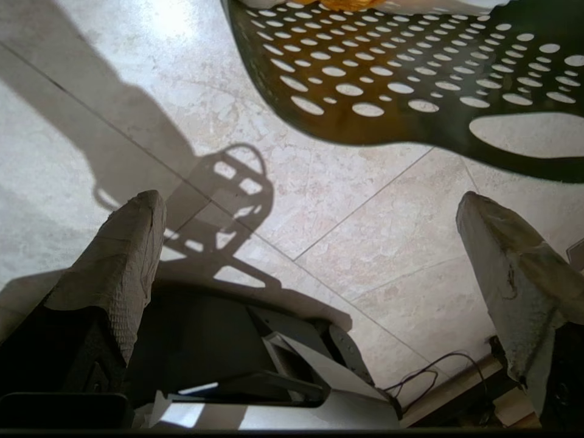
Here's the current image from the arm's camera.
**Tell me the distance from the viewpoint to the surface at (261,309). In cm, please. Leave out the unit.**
75.4

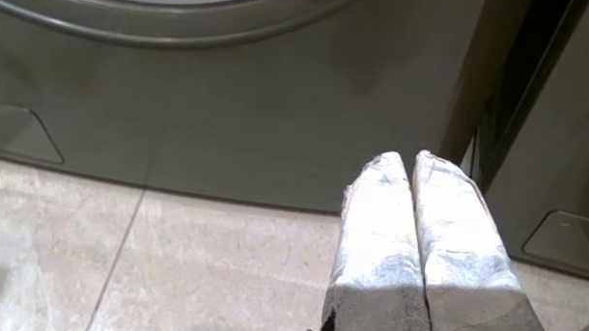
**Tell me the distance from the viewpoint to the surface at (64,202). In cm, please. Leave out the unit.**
80.9

